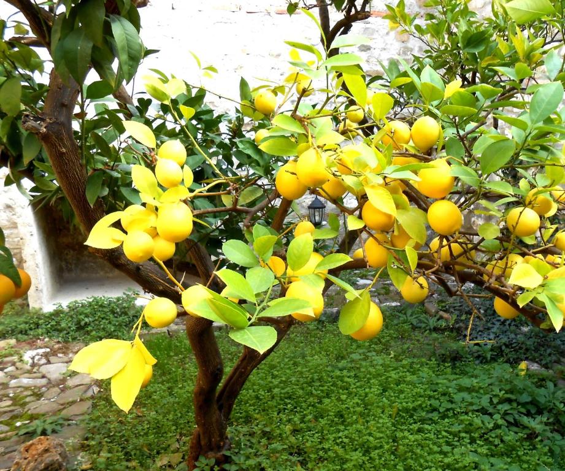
Question: How far should the jaws open to grab the ripe lemon at (174, 221)? (in centimetres)
Answer: 6.0 centimeters.

Question: I'm curious how wide the green leaf at (126, 46) is. (in centimetres)
Answer: 4.8 centimeters.

Question: For my lab report, what is the width of the yellow-green leaf at (129, 380)? (in centimetres)
Answer: 4.1 centimeters.

Question: Along its longest axis, how long is the green leaf at (126, 46)? (in centimetres)
Answer: 12.0 centimeters.

Question: Quick question, how long is the yellow-green leaf at (129, 380)? (in centimetres)
Answer: 8.8 centimeters.

Question: Tell me how far into the scene the ripe lemon at (174, 221) sits, measured from the camera. (in centimetres)
Answer: 109.5 centimeters.

